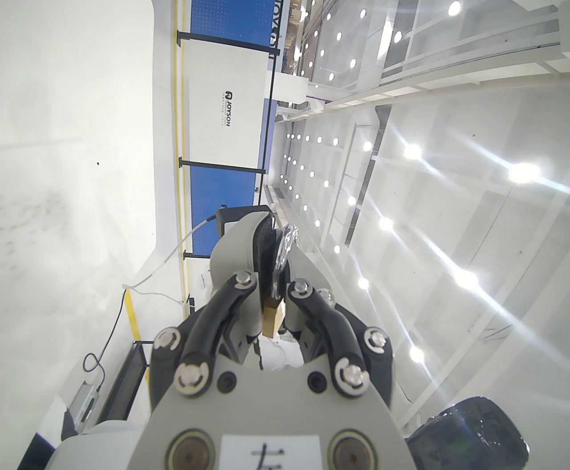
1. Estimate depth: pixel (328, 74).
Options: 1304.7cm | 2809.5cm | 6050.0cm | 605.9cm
605.9cm
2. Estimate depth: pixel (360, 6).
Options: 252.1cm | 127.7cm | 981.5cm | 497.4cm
497.4cm
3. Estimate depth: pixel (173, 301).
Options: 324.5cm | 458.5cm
324.5cm
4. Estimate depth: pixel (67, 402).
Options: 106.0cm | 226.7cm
106.0cm
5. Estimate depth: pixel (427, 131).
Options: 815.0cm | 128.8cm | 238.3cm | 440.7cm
440.7cm
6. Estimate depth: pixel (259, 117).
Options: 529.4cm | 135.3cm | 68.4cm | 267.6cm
267.6cm
